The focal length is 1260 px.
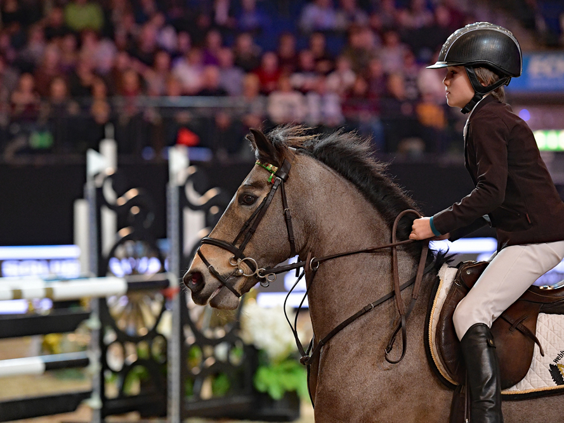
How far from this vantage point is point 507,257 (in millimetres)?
4492

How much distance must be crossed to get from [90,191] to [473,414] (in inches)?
201

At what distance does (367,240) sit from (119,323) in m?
4.91

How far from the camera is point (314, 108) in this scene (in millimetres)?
16531

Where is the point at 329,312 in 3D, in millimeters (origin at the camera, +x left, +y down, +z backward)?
(-179, 382, -4727)

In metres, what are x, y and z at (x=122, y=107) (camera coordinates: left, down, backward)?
(1.93, -1.26, -15.23)

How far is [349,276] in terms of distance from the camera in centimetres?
474

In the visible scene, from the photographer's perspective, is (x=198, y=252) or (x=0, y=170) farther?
(x=0, y=170)

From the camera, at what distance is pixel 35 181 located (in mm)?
14343

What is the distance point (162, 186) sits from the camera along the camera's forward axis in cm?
1473

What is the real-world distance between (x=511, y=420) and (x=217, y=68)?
1462 centimetres

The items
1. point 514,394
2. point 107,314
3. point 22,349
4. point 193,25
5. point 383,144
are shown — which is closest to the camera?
point 514,394

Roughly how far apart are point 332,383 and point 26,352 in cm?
917

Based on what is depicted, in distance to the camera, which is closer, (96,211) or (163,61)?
(96,211)

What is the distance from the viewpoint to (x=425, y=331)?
4543 mm

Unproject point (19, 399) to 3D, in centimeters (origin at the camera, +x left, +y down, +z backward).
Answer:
(153, 110, -733)

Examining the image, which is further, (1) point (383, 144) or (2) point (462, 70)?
(1) point (383, 144)

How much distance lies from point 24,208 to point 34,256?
59 centimetres

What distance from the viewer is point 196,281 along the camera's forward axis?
4.54 metres

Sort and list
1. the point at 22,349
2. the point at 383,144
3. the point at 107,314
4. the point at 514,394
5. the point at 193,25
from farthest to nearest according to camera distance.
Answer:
1. the point at 193,25
2. the point at 383,144
3. the point at 22,349
4. the point at 107,314
5. the point at 514,394

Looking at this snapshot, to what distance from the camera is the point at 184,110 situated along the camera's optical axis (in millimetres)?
15633

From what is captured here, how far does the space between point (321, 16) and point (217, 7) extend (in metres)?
1.96

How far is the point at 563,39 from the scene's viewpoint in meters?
22.1
